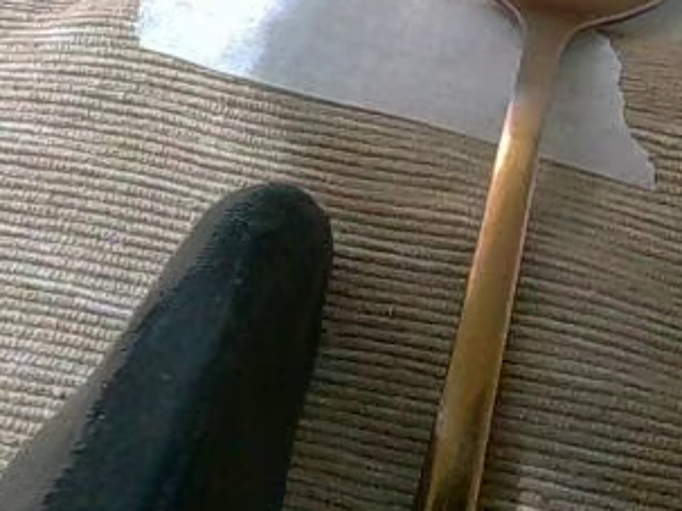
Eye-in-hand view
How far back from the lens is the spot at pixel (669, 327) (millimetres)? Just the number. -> 96
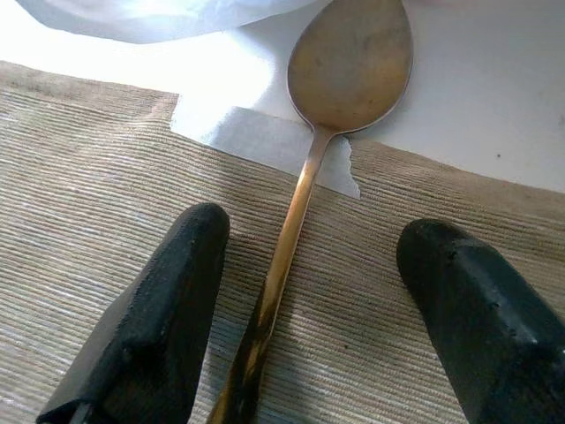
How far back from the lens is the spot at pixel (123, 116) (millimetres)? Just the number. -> 119
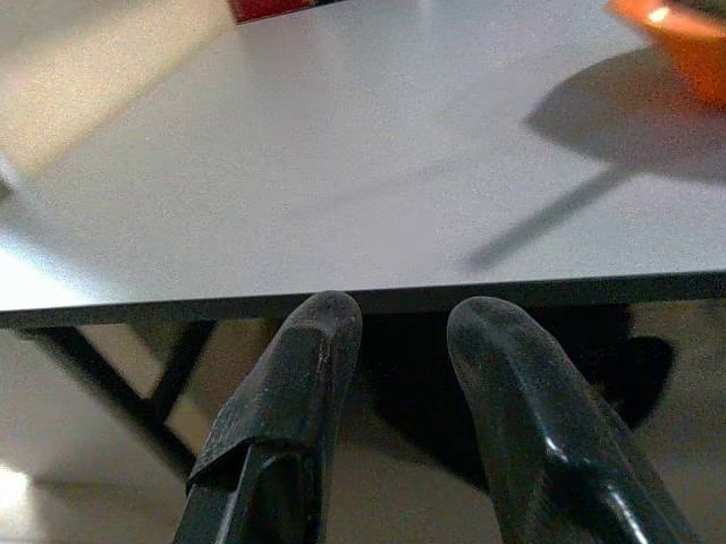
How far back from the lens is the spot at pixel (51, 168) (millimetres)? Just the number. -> 420
